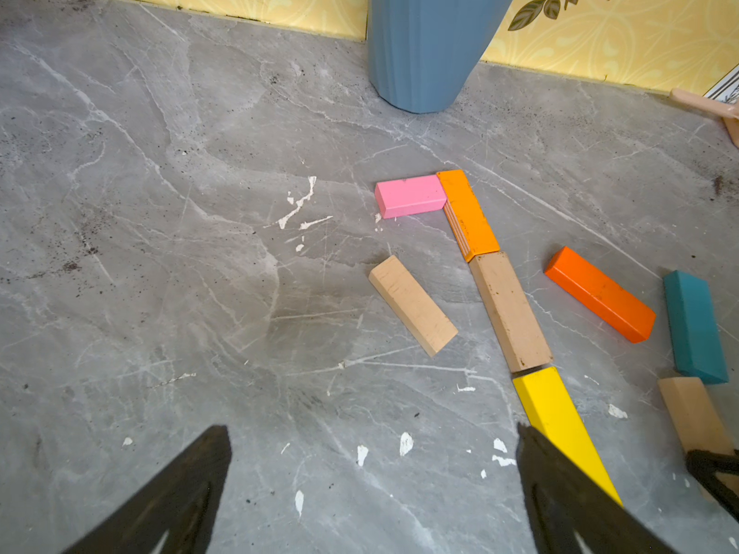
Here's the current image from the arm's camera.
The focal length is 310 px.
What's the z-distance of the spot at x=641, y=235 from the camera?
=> 32.0 cm
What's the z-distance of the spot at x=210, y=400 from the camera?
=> 20.0 cm
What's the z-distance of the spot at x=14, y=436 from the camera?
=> 17.7 cm
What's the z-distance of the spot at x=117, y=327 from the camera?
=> 20.8 cm
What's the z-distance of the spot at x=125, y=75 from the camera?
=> 29.9 cm
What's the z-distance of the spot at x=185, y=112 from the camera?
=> 29.3 cm
